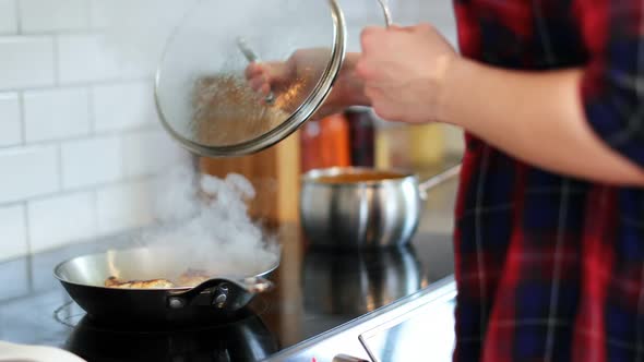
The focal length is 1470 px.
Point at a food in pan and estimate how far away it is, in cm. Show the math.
Location: (159, 282)
Opposite edges: (105, 286), (209, 278)
Apparent size = sqrt((209 - 105)^2 + (286 - 278)^2) = 104 px
True size: about 13.4 cm
Depth = focal length * true size / apparent size = 1470 * 13.4 / 104 = 189.4 cm
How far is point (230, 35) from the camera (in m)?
1.878
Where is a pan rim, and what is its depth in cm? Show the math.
Location: (150, 290)
Opposite edges: (54, 270), (274, 270)
Apparent size = 274 - 54 = 220 px
True size: about 28.4 cm
Depth = focal length * true size / apparent size = 1470 * 28.4 / 220 = 189.8 cm
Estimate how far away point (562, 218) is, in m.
1.513
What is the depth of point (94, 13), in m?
2.285
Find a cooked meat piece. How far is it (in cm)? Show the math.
Location: (139, 284)
Opposite edges: (105, 282), (174, 285)
Apparent size = sqrt((174 - 105)^2 + (285 - 282)^2) = 69 px
True size: about 8.7 cm
Depth = focal length * true size / apparent size = 1470 * 8.7 / 69 = 185.3 cm
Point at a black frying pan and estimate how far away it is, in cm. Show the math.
Location: (153, 300)
Opposite edges: (57, 278), (269, 289)
Apparent size = sqrt((269 - 57)^2 + (289 - 278)^2) = 212 px
True size: about 25.8 cm
Depth = focal length * true size / apparent size = 1470 * 25.8 / 212 = 178.9 cm
